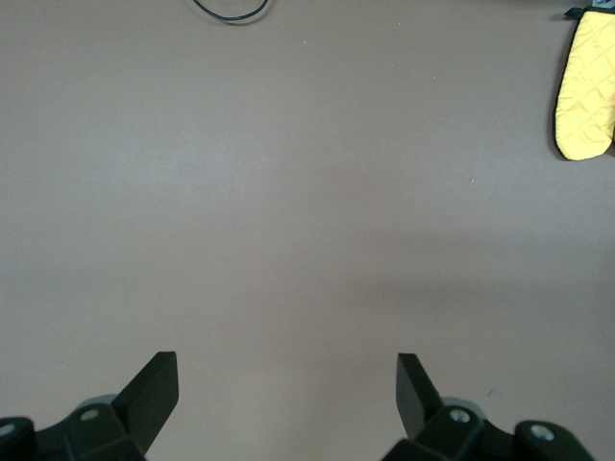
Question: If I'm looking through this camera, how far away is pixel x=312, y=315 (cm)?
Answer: 64.6 cm or so.

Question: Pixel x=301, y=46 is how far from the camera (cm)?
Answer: That's 60.6 cm.

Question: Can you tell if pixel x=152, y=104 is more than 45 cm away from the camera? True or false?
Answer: True

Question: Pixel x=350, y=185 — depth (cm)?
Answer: Close to 62.8 cm.

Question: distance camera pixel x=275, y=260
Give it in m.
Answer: Roughly 0.637 m.

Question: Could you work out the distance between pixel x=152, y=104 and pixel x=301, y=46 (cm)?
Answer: Estimated: 26.4 cm.

